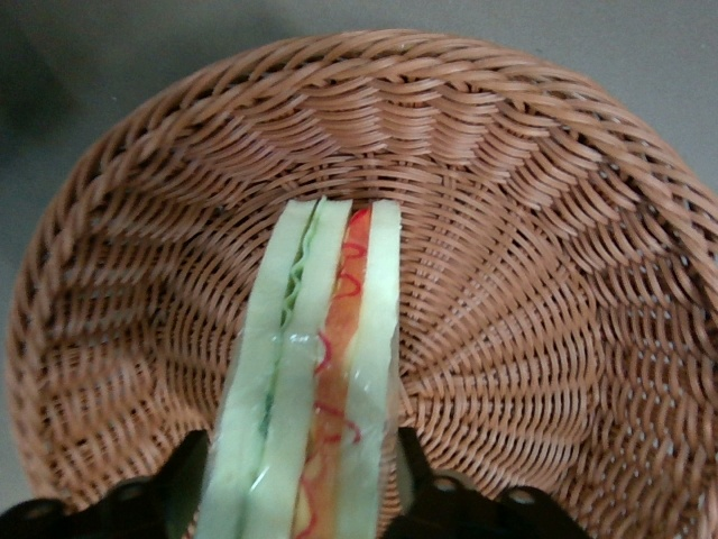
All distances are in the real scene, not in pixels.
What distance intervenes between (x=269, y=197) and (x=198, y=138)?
1.75 inches

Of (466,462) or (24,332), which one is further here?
(466,462)

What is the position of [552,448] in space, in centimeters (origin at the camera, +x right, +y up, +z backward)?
(9.3, -8.4, -21.0)

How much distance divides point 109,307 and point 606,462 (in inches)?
9.27

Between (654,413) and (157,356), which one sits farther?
(157,356)

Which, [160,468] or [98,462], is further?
[98,462]

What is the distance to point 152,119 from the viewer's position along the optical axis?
0.472 ft

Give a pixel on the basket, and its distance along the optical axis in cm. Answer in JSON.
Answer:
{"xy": [540, 282], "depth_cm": 19.2}

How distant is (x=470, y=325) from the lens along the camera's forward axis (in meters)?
0.195

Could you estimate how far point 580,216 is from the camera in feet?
0.559

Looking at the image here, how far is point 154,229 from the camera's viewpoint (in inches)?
7.03

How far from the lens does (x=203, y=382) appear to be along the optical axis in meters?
0.213

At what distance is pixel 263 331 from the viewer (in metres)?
0.142

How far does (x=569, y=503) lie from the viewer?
0.701 ft

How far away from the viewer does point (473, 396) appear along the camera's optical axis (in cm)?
20.2

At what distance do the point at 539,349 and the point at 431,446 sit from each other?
0.069 metres

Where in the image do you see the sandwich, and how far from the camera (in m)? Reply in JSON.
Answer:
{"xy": [321, 372], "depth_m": 0.133}

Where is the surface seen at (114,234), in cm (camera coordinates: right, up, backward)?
(-9.6, 1.6, -16.8)

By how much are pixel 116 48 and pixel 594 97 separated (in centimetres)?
19.4
